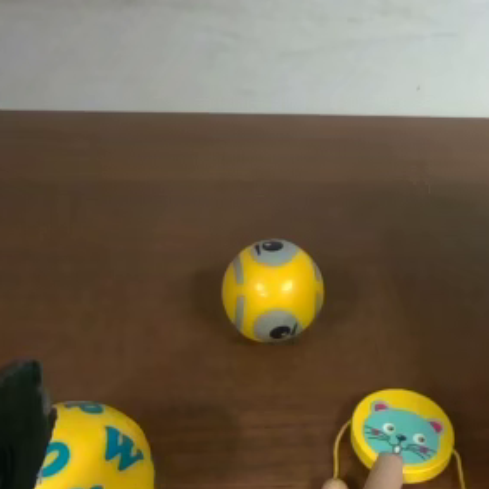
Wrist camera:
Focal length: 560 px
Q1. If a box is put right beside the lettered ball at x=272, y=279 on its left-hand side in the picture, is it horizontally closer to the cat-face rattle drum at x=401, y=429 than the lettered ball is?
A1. No.

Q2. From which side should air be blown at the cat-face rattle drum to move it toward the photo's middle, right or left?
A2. Right.

